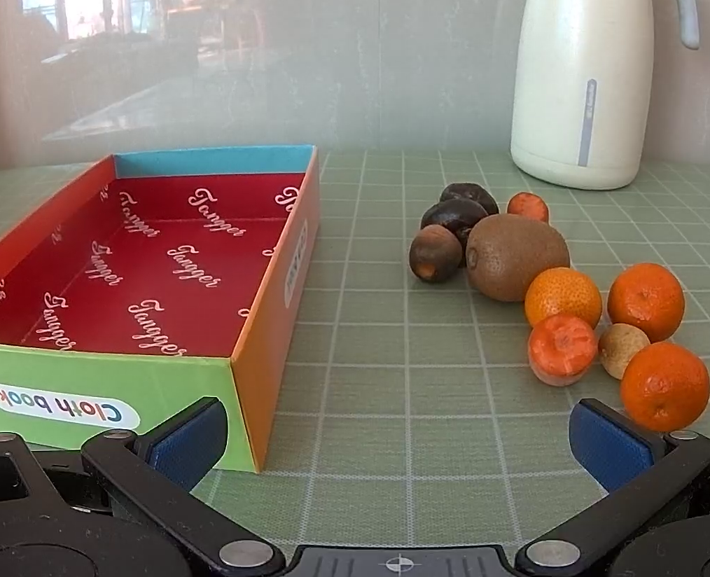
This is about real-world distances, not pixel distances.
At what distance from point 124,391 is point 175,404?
1.9 centimetres

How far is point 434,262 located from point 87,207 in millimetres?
239

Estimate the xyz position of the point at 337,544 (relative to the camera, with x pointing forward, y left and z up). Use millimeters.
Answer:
(160, 7, -85)

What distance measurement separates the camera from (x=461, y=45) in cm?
49.3

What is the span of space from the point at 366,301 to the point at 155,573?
0.778 ft

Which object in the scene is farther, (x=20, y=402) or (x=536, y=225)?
(x=536, y=225)

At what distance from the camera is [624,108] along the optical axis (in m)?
0.382

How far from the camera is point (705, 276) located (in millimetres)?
295

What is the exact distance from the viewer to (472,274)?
273mm

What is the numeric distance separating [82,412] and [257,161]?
232 millimetres

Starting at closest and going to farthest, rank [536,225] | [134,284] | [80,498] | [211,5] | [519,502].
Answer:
[80,498], [519,502], [536,225], [134,284], [211,5]

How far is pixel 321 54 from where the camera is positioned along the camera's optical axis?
51.4 cm

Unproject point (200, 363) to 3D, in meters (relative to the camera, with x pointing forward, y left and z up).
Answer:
(0.157, 0.048, -0.023)

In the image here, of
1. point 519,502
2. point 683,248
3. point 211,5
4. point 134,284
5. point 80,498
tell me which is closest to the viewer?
point 80,498

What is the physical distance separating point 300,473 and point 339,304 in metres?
0.117

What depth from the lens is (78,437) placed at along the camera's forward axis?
7.21 inches

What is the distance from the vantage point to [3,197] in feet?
1.523

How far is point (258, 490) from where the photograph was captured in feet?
0.591

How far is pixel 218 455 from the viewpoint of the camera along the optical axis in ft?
0.404

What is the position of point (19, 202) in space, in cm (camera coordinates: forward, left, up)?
(44.6, 34.2, 8.4)

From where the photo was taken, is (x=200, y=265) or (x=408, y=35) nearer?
(x=200, y=265)

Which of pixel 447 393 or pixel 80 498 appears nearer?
pixel 80 498
